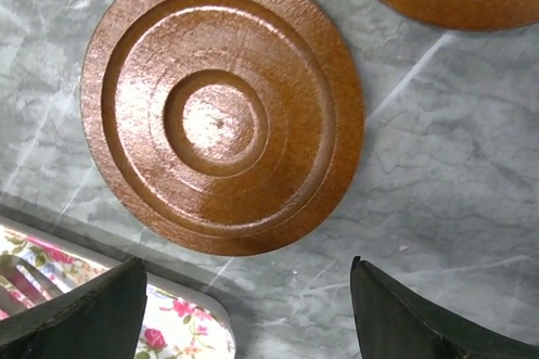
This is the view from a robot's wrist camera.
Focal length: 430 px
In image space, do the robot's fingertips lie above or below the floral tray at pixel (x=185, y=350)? above
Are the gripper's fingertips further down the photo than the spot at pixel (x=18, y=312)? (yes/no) no
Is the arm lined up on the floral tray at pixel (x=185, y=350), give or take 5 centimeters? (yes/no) no
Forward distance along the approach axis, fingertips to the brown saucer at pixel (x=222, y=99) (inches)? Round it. 2
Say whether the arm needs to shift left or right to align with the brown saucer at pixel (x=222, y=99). left
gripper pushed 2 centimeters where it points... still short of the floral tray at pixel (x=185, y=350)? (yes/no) no
